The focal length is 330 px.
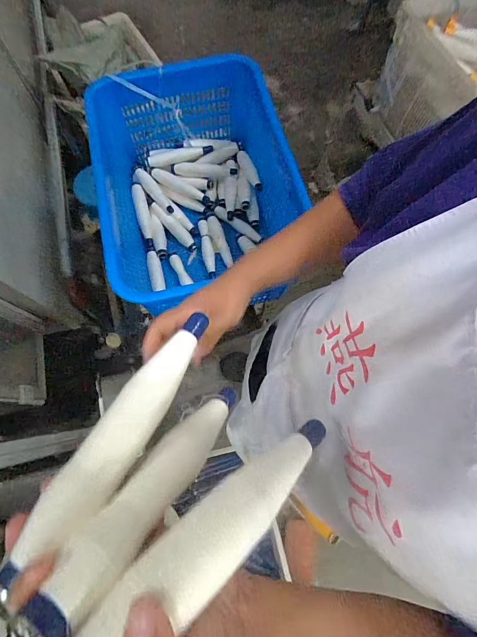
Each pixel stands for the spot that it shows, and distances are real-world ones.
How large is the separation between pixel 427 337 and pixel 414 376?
0.026 m

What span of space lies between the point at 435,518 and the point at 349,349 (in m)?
0.111

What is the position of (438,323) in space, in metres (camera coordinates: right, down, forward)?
(0.121, 0.002, 0.206)

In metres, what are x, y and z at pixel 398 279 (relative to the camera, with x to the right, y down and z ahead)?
(0.110, -0.028, 0.230)

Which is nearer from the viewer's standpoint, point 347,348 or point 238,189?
point 347,348

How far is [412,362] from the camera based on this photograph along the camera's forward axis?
21.5 cm

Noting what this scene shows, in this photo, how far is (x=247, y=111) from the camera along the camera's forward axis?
2.981ft

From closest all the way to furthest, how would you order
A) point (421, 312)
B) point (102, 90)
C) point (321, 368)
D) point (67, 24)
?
point (421, 312), point (321, 368), point (102, 90), point (67, 24)

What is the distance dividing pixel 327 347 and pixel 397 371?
0.076 m

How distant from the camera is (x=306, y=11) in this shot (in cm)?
190.0

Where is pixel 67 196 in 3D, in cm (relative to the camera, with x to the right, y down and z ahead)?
(-71.0, -51.0, 133.0)

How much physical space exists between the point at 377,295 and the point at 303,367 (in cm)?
13.1

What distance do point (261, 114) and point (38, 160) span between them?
2.867ft

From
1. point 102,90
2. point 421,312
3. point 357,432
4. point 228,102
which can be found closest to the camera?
point 421,312

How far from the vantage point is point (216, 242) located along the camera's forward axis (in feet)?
3.108

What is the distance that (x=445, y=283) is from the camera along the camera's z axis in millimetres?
206

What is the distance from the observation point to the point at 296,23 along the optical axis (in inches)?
75.75

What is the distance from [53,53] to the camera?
3.673 ft

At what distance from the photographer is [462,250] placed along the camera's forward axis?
0.658ft

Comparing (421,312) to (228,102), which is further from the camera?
(228,102)

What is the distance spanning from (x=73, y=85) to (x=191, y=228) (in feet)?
2.799

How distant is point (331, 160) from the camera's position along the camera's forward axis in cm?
151.7

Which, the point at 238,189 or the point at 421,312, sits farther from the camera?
the point at 238,189
